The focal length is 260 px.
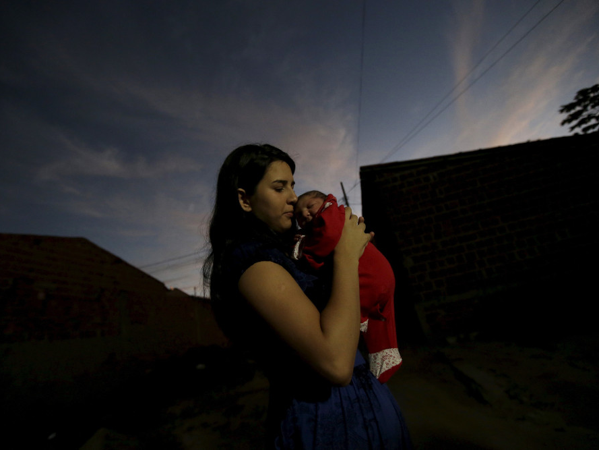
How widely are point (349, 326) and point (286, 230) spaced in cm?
68

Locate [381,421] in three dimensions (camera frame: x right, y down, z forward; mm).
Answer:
(337, 806, 1085)

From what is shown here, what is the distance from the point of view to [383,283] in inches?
54.5

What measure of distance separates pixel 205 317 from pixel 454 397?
553 inches

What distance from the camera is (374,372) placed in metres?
1.39

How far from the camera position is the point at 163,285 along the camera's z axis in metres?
10.6

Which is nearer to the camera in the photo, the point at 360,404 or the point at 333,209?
the point at 360,404

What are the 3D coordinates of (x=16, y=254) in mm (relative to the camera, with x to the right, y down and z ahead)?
(-5521, 563, 4794)

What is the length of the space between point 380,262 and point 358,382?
603 mm

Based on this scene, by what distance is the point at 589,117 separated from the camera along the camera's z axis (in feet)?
82.3

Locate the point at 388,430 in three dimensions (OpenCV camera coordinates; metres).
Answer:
(0.36, 0.84, 1.08)

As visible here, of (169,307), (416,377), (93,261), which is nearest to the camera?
(416,377)

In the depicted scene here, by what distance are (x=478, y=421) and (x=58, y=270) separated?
26.8ft

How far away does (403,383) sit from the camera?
456cm

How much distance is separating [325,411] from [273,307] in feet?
1.74

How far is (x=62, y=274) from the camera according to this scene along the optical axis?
18.5ft

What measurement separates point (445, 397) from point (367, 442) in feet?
13.3

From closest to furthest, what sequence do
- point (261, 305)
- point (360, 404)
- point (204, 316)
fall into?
point (261, 305), point (360, 404), point (204, 316)

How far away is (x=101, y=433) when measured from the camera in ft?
11.1

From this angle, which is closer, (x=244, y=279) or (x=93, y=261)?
(x=244, y=279)

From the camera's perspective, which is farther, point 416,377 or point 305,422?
point 416,377

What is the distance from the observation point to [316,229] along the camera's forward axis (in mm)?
1390

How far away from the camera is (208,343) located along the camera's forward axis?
15055 mm
